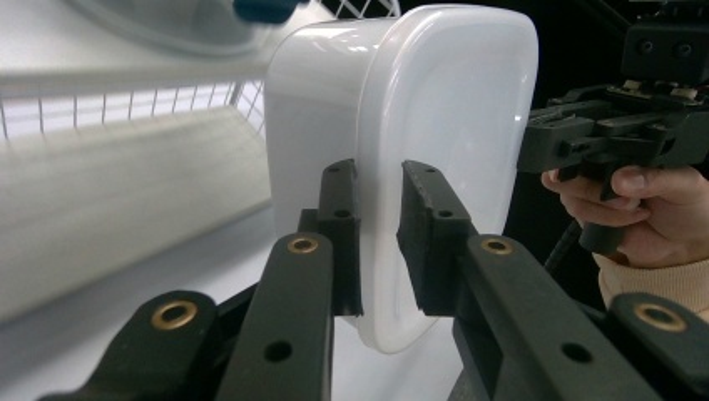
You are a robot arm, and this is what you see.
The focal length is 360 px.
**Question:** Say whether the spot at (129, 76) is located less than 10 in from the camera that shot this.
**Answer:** Yes

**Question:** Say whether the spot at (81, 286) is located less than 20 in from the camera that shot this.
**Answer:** Yes

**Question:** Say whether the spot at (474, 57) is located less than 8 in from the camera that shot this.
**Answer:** Yes

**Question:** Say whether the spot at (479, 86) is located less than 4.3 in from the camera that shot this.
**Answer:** No

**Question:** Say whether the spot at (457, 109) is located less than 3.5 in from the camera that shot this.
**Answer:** No

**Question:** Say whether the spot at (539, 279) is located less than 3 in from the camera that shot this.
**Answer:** Yes

